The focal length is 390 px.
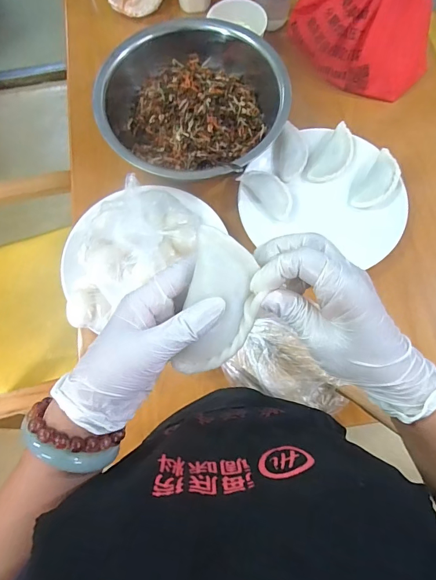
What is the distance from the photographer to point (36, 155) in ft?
5.78

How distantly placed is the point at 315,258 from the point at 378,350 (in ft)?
0.24

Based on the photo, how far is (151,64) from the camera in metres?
0.75

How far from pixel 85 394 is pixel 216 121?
0.58 m

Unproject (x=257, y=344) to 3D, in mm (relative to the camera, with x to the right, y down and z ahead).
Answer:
(60, 84, 588)

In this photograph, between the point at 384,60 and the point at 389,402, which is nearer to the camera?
the point at 389,402

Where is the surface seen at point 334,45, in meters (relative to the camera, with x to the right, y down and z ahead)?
(0.224, -0.473, 0.745)

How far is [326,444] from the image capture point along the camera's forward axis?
0.28 meters

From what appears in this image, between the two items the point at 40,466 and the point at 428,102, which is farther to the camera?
the point at 428,102

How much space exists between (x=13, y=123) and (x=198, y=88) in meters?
1.42

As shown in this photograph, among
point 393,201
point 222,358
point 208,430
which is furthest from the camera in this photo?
point 393,201

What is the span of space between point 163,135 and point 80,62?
296mm

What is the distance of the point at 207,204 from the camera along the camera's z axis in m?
0.70

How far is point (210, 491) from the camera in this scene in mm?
260

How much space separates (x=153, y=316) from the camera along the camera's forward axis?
0.28 m

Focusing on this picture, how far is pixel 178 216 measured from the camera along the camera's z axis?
64.8 centimetres

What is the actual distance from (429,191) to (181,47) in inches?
21.51

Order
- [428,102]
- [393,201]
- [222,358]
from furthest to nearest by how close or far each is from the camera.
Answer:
[428,102] → [393,201] → [222,358]

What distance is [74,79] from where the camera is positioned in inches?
32.08

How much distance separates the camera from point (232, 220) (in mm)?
696

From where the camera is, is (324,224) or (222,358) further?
(324,224)

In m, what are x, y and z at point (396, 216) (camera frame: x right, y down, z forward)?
(0.309, -0.127, 0.670)

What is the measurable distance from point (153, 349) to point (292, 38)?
818 mm
